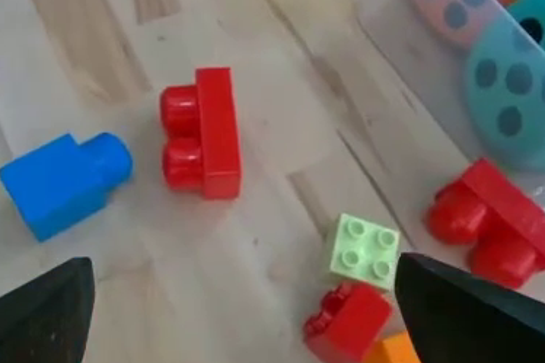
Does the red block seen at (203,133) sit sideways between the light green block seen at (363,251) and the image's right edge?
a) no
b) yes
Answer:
a
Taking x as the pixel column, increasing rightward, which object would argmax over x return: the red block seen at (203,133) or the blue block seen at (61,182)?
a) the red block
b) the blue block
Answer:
a
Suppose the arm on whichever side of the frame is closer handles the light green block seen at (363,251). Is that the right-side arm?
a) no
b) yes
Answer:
b
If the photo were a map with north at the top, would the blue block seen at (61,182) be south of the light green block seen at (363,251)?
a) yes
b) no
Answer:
b
